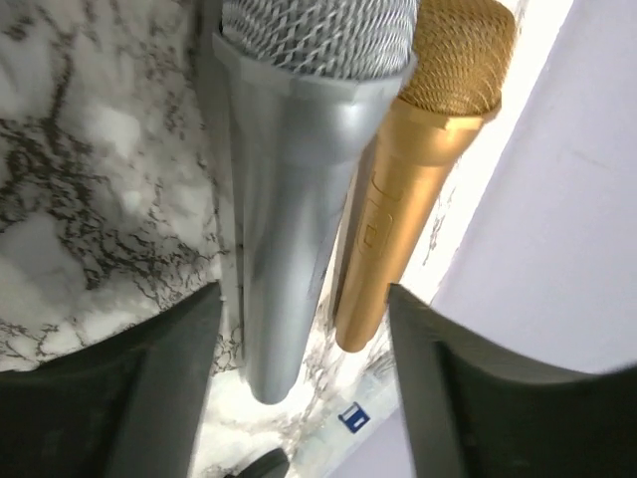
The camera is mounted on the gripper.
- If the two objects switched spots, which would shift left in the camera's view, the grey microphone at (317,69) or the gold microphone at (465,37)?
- the gold microphone
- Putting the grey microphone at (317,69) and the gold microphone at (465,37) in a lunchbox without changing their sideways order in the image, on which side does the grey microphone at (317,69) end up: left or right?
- left
